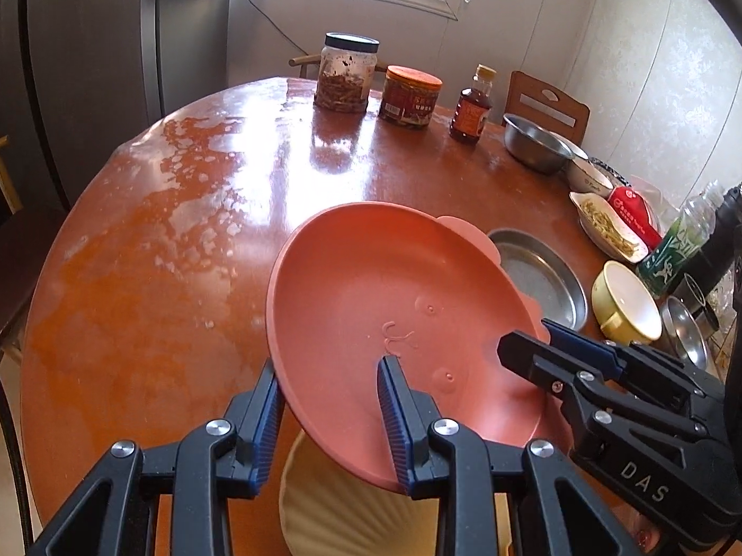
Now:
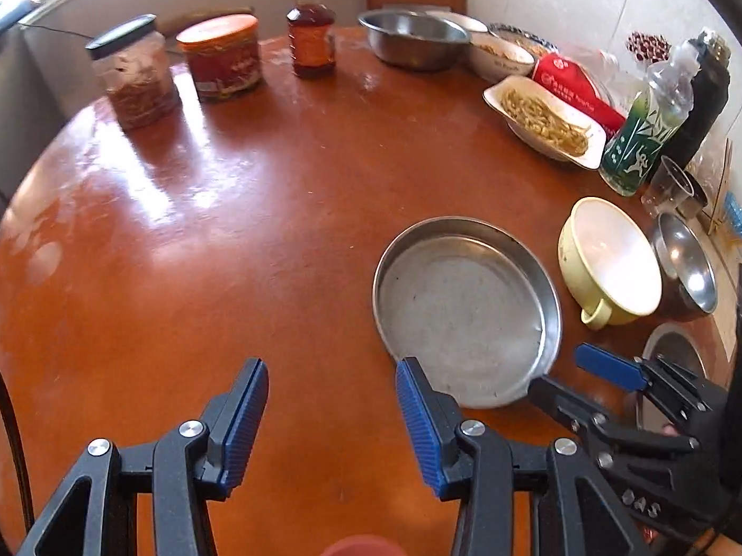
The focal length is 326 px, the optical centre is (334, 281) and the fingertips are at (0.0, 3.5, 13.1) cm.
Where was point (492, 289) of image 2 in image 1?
[546, 288]
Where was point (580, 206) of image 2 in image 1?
[614, 265]
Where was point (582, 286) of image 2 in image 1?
[603, 304]
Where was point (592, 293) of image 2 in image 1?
[610, 308]
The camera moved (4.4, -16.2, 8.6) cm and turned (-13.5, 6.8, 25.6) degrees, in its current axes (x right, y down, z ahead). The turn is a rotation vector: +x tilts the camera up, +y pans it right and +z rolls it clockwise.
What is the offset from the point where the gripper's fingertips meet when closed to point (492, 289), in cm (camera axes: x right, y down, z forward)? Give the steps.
Same point in image 1: (546, 288)
Lens distortion: too large to triangulate
Depth by eye ≈ 22.4 cm
Right of the camera ≈ 11.8 cm
Down from the camera ≈ 0.6 cm
From the fingertips = (right, down, depth) − fingertips = (11.8, 0.6, 22.4) − (0.0, 3.5, 13.1) = (11.8, -2.9, 9.3) cm
Is that point where the fingertips would close? no
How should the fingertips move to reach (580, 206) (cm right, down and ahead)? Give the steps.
Same point in image 1: (614, 265)
Lens distortion: too large to triangulate
Depth by eye ≈ 20.9 cm
Right of the camera ≈ 20.5 cm
Down from the camera ≈ -6.3 cm
From the fingertips = (right, down, depth) − fingertips = (20.5, -6.3, 20.9) − (0.0, 3.5, 13.1) = (20.5, -9.8, 7.8) cm
Is that point where the fingertips would close? no
